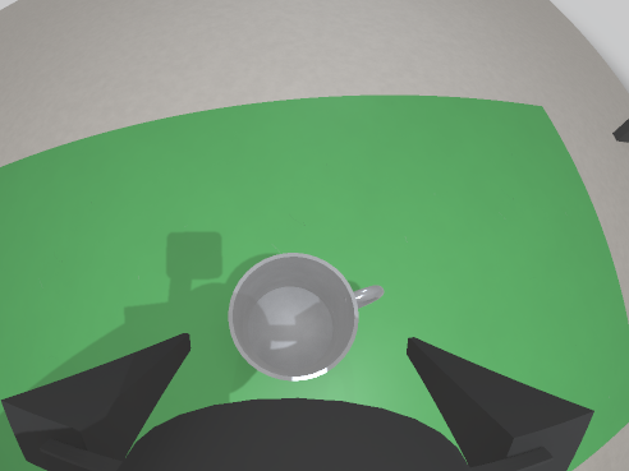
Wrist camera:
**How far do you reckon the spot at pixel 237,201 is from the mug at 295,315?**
That's roughly 145 millimeters.

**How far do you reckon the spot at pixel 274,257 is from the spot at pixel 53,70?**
That's roughly 2644 millimeters.

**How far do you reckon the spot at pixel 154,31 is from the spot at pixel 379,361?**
That's roughly 2470 millimeters.

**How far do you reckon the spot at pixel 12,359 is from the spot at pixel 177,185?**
That's roughly 316 millimeters.

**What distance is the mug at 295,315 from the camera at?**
That's 317 millimeters.

